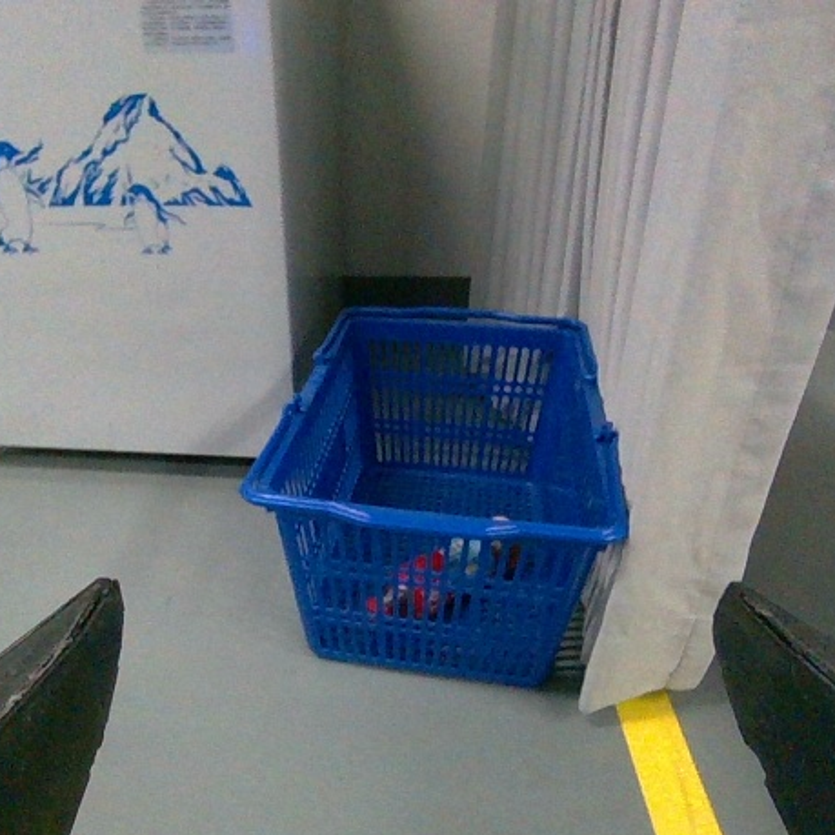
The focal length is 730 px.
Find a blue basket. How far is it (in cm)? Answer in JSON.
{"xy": [435, 477], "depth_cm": 97.0}
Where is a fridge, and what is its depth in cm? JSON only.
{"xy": [100, 181], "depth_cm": 77.3}
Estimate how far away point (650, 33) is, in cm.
55.9
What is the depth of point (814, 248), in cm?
43.9
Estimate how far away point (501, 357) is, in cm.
89.9
